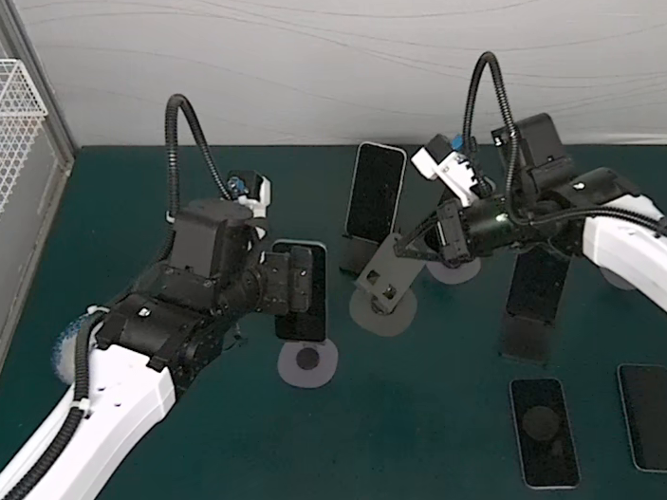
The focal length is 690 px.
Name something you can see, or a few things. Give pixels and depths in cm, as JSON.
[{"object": "centre cracked phone", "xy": [546, 444], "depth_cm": 90.1}, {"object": "black stand", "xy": [516, 342], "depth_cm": 101.1}, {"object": "grey round stand", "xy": [305, 362], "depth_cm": 97.6}]
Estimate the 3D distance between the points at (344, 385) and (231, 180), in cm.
39.3
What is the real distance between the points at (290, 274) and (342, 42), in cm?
51.9
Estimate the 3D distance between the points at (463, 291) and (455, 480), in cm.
31.1
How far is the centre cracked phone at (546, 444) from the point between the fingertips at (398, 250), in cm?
33.0
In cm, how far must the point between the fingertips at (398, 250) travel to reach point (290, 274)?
15.5
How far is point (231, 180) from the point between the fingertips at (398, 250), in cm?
23.5
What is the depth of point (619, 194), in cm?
65.2
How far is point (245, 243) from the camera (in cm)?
61.8
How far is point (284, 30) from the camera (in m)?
1.101
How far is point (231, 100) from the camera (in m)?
1.099
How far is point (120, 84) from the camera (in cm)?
114.5
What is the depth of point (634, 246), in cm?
60.4
